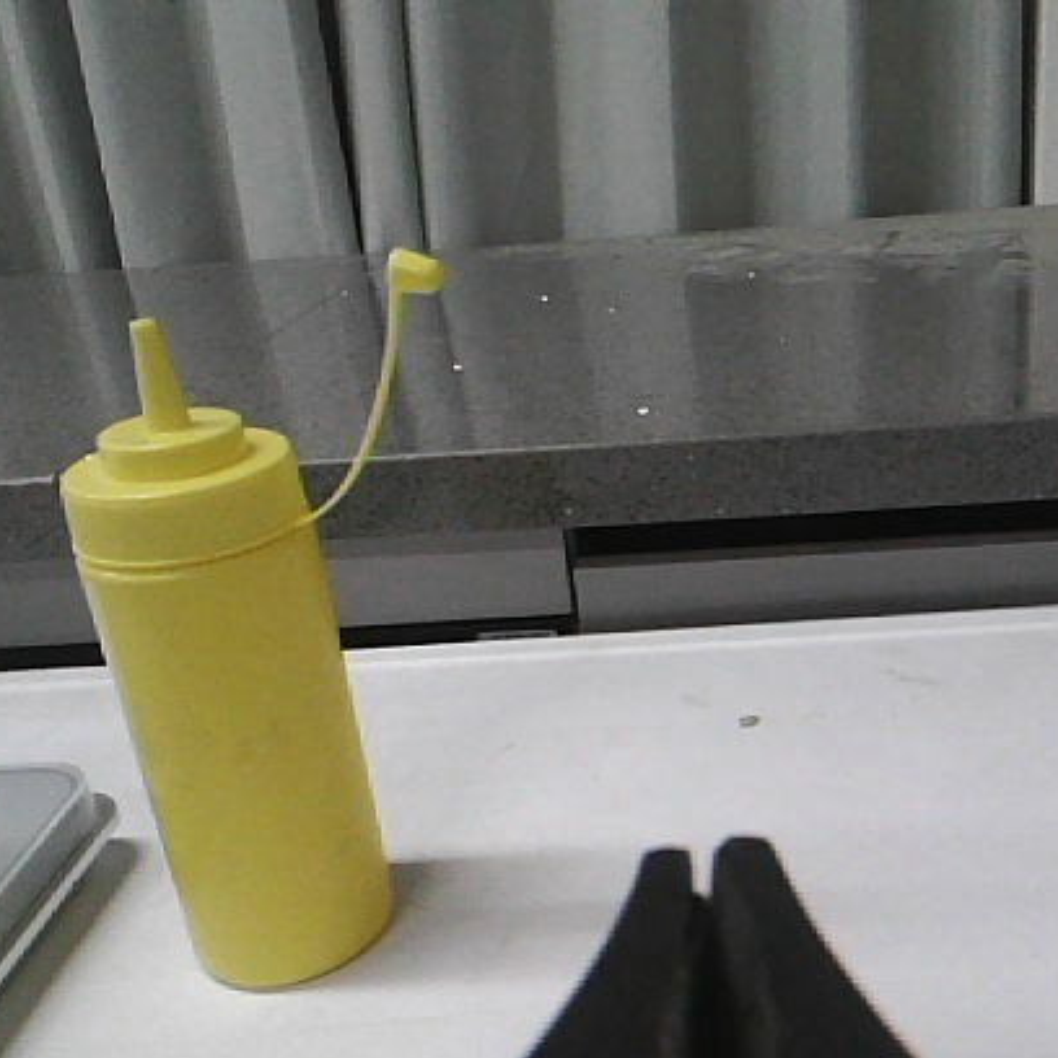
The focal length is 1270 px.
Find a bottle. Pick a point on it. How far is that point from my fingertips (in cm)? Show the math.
Where the fingertips would meet: at (736, 943), depth ≈ 11.7 cm
Bottle: at (190, 519), depth ≈ 33.5 cm
Ahead = object depth − fingertip depth = 33.5 − 11.7 = 21.8 cm
Right of the fingertips ≈ -13.7 cm
Down from the fingertips ≈ -5.1 cm
Distance = √(ahead² + right² + down²) = √(21.8² + (-13.7)² + (-5.1)²) = 26.2 cm
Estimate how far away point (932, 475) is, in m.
0.572
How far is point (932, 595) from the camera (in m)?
0.613
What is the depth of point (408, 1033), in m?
0.379
